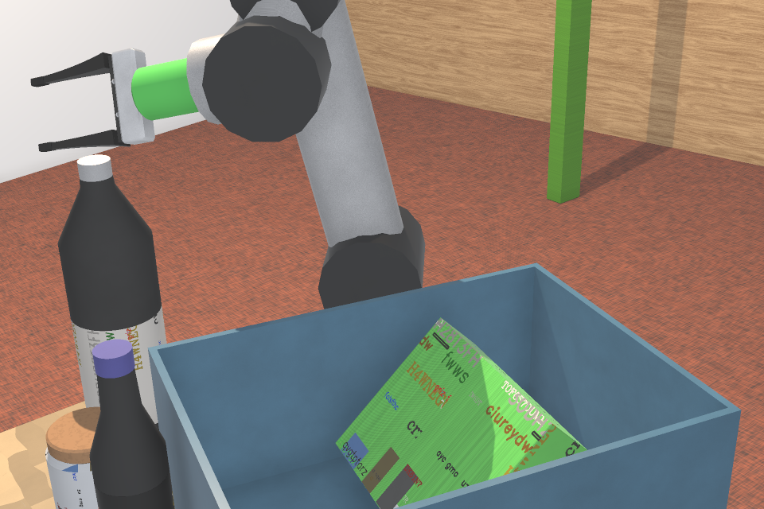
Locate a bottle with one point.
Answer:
[111, 277]

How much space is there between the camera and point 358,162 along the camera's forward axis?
101.6 cm

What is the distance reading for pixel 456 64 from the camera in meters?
4.42

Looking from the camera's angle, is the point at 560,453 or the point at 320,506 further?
the point at 320,506

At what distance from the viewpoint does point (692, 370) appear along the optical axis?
93.88 inches

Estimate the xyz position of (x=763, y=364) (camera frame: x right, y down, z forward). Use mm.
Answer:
(919, 265, 2400)

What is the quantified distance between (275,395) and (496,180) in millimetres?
2724

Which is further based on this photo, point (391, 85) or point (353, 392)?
point (391, 85)

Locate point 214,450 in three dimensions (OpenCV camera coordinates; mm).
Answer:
(-159, 186, 944)

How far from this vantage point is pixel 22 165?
12.254ft

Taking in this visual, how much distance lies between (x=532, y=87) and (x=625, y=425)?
3.42 m

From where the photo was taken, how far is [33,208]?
11.290 ft

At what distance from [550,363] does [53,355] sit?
1.81 m

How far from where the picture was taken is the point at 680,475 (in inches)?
30.45

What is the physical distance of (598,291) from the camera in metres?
2.77

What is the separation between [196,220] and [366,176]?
7.749 ft

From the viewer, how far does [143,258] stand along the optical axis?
94.1 centimetres

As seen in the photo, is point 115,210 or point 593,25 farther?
point 593,25
